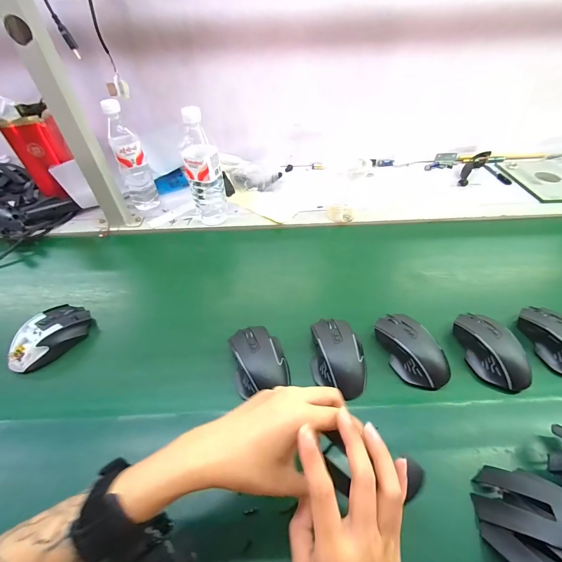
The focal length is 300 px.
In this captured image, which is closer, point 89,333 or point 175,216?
point 89,333

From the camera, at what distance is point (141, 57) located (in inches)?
25.45

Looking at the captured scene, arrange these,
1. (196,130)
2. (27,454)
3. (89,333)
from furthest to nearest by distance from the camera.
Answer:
(196,130)
(89,333)
(27,454)

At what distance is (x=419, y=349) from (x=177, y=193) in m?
0.685

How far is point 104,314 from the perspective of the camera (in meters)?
0.513

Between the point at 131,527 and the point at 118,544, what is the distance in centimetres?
1.2

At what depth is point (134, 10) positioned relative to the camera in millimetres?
593

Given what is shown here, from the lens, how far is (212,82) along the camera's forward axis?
71.2cm

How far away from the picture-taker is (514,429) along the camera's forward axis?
36.8 cm

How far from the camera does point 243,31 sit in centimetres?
66.5

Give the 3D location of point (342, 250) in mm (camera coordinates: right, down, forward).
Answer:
(168, -83, 820)

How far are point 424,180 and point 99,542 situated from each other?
0.906m

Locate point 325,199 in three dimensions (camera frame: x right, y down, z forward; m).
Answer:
(0.108, -0.200, 0.733)

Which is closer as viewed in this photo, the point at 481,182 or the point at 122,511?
the point at 122,511

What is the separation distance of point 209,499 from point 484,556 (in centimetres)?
26.7

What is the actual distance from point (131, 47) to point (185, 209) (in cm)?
34.2

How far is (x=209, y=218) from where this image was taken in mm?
671

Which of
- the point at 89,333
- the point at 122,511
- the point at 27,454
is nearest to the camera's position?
the point at 122,511

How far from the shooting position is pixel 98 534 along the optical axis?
206 millimetres

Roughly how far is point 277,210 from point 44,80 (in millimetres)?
455

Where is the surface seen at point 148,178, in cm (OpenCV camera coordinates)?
(-30.0, -23.1, 67.5)

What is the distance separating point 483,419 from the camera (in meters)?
0.373

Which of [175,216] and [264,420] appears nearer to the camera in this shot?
[264,420]
